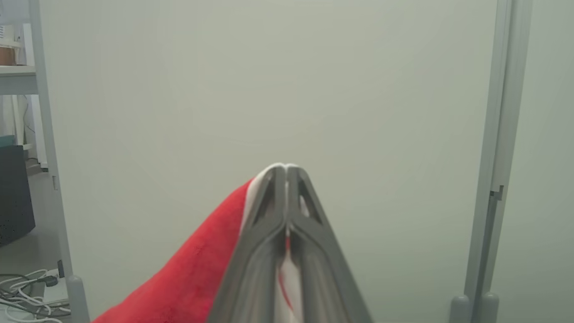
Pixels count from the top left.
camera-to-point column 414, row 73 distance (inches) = 24.4
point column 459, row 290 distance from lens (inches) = 27.9
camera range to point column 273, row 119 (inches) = 26.3
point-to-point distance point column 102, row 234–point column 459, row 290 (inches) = 34.2
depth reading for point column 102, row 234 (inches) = 30.1
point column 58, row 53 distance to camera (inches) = 26.4
